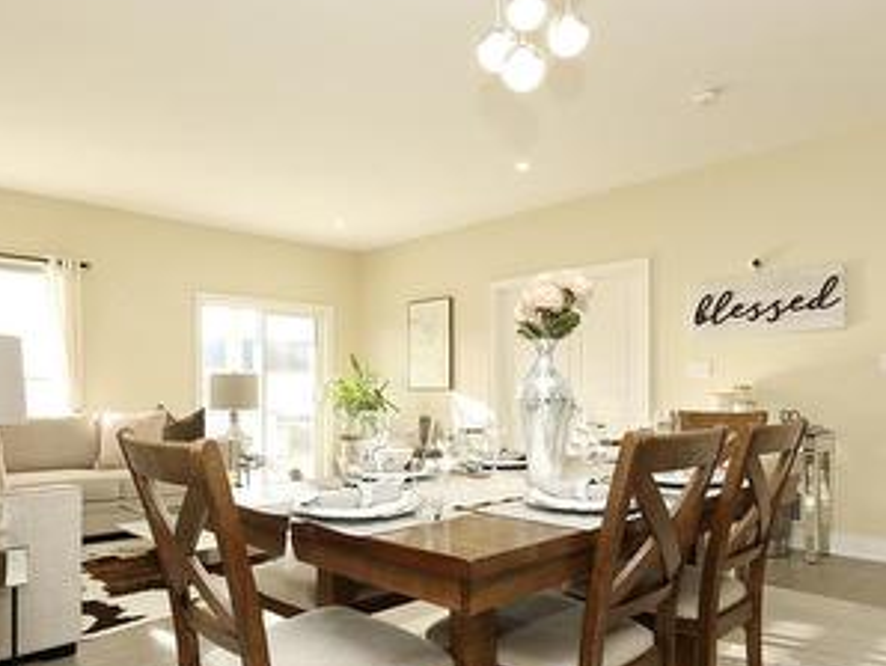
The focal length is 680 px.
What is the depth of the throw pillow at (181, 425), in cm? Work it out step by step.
Edge pixels: (163, 426), (206, 426)
Real span ~ 30.8 cm
Apparent span = 206 - 163 = 43 px
Distance = focal length * real span / apparent span = 680 * 30.8 / 43 = 487.1 cm
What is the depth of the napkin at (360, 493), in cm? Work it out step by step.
Edge pixels: (305, 503), (402, 494)
Real span ~ 24.4 cm
Apparent span = sqrt((402 - 305)**2 + (503 - 494)**2) = 97 px
Distance = focal length * real span / apparent span = 680 * 24.4 / 97 = 171.1 cm
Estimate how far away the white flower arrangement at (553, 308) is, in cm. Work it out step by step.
Edge pixels: (515, 307), (587, 307)
Real span ~ 21.2 cm
Apparent span = 587 - 515 = 72 px
Distance = focal length * real span / apparent span = 680 * 21.2 / 72 = 200.2 cm
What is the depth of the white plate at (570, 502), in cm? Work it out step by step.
Edge pixels: (524, 500), (605, 506)
Real span ~ 19.9 cm
Apparent span = sqrt((605 - 524)**2 + (506 - 500)**2) = 81 px
Distance = focal length * real span / apparent span = 680 * 19.9 / 81 = 167.1 cm
